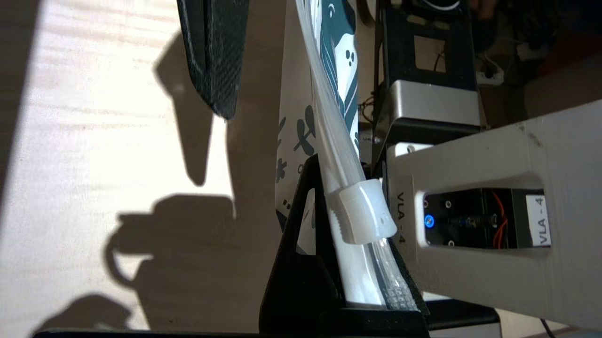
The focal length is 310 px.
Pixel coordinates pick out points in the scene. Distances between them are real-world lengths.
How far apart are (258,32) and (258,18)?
13 mm

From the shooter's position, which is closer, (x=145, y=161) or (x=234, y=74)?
(x=234, y=74)

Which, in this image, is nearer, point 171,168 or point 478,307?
point 171,168

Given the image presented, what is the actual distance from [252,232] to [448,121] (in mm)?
333

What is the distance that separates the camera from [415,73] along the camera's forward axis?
423 millimetres

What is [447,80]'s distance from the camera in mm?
438

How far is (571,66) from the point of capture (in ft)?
4.72

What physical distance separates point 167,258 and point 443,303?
34.8 cm

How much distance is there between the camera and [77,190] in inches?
7.21

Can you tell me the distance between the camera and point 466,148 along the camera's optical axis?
28.3 cm

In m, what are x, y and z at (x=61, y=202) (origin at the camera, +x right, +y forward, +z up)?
(-0.143, 0.179, -0.017)

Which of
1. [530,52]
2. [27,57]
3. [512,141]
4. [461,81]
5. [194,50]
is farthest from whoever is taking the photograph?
[530,52]

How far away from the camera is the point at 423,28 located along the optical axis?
17.50 inches

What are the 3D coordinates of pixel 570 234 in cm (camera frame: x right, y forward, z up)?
(17.4, 19.6, -4.0)

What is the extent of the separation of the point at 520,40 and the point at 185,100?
1.95 m

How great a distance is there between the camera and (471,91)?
0.44 metres

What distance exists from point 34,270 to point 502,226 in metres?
0.46

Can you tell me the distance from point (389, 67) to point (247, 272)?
0.33 metres

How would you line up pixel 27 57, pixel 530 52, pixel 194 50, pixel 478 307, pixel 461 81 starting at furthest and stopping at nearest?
1. pixel 530 52
2. pixel 461 81
3. pixel 478 307
4. pixel 27 57
5. pixel 194 50

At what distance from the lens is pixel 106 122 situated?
0.638 feet

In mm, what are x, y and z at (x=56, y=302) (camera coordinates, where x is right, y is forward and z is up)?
(-140, 171, -74)

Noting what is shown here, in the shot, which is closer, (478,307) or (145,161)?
(145,161)

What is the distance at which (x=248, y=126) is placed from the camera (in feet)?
0.75
